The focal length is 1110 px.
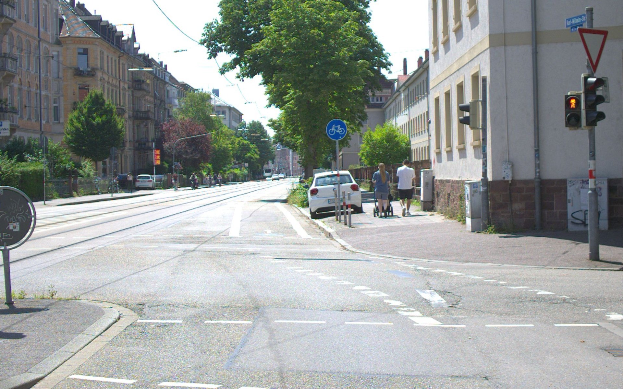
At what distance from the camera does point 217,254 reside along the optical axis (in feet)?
67.1

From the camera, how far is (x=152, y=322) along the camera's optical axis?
11153 mm

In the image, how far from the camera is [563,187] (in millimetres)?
22777

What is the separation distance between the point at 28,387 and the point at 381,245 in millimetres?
16214

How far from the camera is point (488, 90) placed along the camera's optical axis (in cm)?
2463

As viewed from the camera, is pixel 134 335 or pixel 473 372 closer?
pixel 473 372

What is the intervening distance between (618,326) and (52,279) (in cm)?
801

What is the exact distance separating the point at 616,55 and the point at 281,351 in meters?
15.0

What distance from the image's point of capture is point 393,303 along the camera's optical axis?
1279 cm

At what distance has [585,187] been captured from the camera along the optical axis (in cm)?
2229

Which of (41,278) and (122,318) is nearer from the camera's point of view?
(122,318)

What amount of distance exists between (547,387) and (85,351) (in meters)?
3.79

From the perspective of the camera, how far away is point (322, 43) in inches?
2031

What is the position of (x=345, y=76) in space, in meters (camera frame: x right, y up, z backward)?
(1.63, 5.17, -50.46)

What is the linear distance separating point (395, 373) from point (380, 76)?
179ft

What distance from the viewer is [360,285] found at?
578 inches

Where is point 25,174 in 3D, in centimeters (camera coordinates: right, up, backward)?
(-1530, 83, -6000)

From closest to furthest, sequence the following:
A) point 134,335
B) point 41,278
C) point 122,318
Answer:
point 134,335
point 122,318
point 41,278

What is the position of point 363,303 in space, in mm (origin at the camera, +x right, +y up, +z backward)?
(628, -1304, -12860)

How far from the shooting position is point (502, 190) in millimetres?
23194

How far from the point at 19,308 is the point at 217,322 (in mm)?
2221

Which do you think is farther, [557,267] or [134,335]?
[557,267]

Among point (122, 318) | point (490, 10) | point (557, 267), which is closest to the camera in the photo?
point (122, 318)
